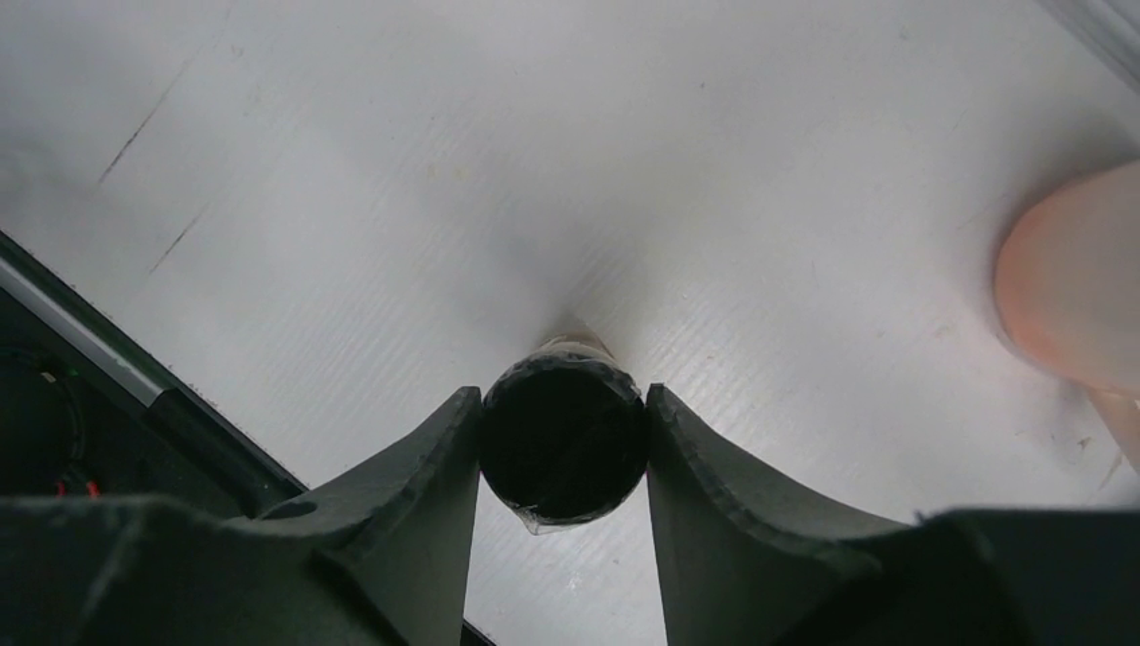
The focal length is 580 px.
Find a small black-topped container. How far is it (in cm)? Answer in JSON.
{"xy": [565, 443], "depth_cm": 13.2}
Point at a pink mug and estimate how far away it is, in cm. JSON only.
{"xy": [1074, 276], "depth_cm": 19.4}
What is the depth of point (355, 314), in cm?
24.4
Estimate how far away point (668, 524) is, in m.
0.113
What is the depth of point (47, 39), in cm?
23.9
